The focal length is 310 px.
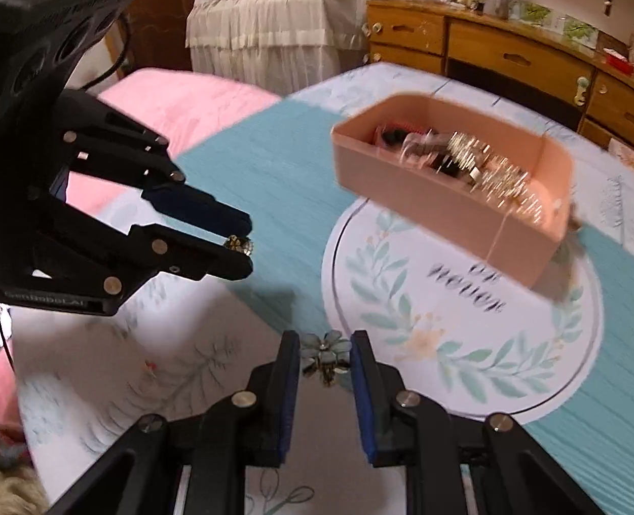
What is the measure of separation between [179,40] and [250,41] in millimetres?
1871

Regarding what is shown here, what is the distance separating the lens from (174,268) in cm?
12.3

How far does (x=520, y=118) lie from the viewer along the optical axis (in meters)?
0.310

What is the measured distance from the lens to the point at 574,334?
14.0 cm

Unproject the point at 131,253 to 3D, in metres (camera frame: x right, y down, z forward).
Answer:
(-0.071, -0.002, 0.103)

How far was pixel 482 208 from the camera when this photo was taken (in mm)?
160

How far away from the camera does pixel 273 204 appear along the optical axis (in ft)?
0.794

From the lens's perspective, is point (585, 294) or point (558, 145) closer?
point (585, 294)

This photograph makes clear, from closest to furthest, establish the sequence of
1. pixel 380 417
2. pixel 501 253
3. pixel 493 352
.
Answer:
pixel 380 417
pixel 493 352
pixel 501 253

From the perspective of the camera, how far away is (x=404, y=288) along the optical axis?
7.09 inches

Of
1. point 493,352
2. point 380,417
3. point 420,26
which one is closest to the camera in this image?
point 380,417

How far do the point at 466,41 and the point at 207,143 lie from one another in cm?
91.2

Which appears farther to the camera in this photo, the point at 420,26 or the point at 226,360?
the point at 420,26

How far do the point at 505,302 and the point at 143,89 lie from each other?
1441 mm

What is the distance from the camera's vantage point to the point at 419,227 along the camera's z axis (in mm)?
209

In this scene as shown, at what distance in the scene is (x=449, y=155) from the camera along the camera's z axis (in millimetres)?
216

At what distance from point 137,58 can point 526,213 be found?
3.414 m

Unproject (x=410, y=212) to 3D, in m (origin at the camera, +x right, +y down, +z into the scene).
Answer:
(0.065, -0.032, 0.208)

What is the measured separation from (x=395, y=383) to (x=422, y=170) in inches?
5.39

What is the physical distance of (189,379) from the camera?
0.517 ft

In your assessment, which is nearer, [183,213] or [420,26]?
[183,213]

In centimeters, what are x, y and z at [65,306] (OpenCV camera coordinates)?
(-8.7, 1.7, 8.0)

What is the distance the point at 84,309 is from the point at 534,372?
0.699 feet
